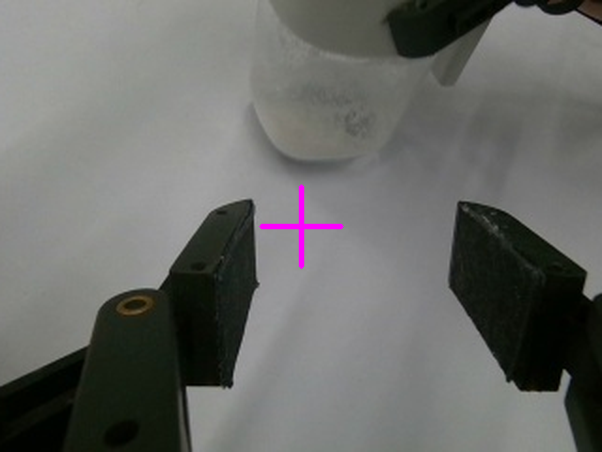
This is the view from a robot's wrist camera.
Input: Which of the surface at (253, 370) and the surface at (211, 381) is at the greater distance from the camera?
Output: surface at (253, 370)
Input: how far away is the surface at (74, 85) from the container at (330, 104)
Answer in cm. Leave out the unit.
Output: 13.7
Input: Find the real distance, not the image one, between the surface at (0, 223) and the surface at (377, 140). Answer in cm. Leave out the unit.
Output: 17.7
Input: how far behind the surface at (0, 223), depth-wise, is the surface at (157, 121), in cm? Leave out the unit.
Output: 4.2
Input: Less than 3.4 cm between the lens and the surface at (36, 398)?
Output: no
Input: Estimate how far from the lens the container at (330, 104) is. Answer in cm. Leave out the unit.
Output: 18.7
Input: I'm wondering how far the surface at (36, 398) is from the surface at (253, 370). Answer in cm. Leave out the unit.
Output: 11.2
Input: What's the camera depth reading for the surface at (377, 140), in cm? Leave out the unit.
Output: 21.4
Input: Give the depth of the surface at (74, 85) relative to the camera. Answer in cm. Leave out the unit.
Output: 21.7
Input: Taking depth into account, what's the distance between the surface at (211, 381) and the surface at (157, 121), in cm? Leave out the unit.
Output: 17.4
